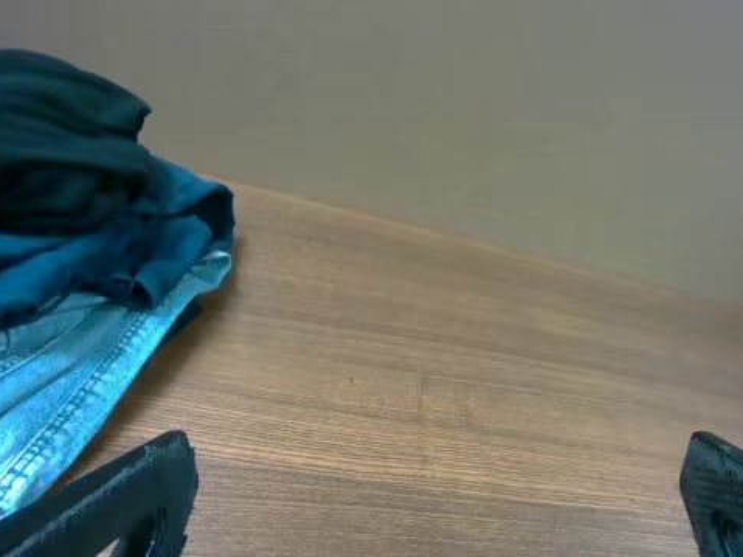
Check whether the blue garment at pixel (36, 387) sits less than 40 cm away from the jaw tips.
yes
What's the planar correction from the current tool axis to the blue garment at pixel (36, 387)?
left: 20.2 cm / down: 8.6 cm
